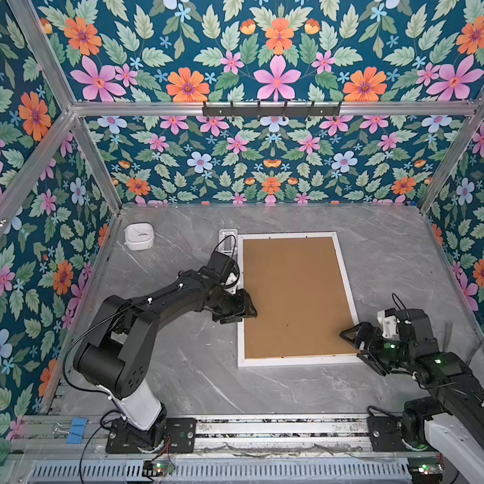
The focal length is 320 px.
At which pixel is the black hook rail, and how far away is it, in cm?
(312, 112), 93.5 cm
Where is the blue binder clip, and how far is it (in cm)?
(75, 435), 75.6 cm
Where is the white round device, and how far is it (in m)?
(138, 236), 1.089 m
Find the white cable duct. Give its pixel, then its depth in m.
(229, 471), 0.710 m
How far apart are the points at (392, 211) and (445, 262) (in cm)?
25.2
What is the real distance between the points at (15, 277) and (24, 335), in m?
0.15
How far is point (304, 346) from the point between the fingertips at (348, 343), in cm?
11.2
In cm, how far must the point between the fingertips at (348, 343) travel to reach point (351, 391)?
11.7
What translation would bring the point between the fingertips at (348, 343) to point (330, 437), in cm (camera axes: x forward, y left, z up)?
-7.8, 6.3, -19.5
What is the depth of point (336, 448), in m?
0.73
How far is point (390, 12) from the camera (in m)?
0.76
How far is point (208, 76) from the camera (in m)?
0.89
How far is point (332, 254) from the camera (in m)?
1.06
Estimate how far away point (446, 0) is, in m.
0.75
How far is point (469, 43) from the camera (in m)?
0.82
